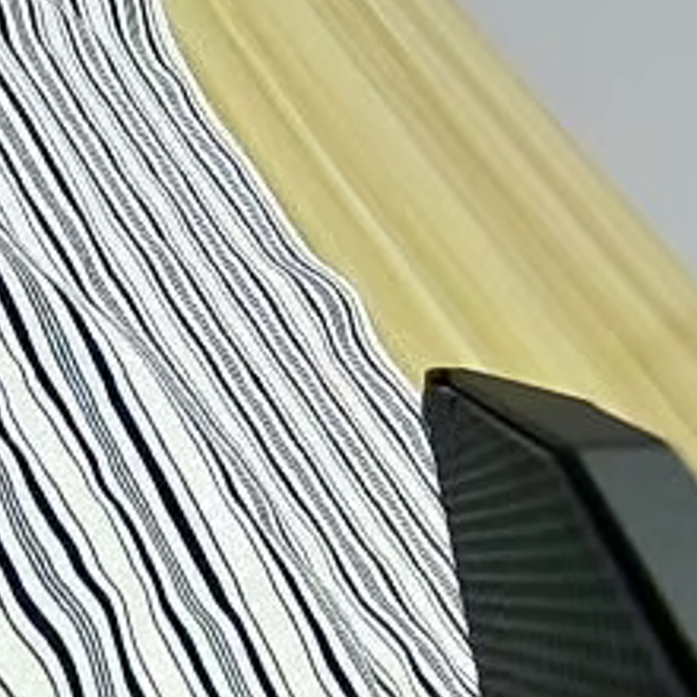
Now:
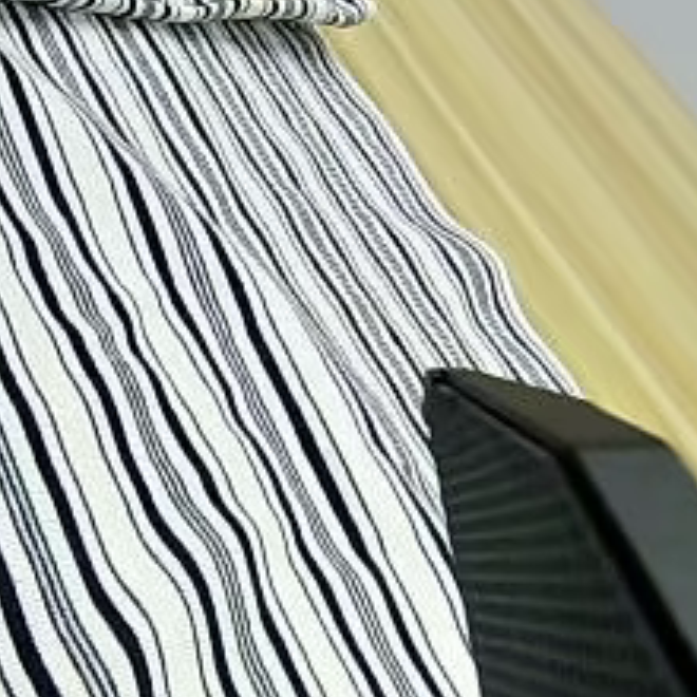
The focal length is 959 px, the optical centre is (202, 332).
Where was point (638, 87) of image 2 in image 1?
[510, 107]
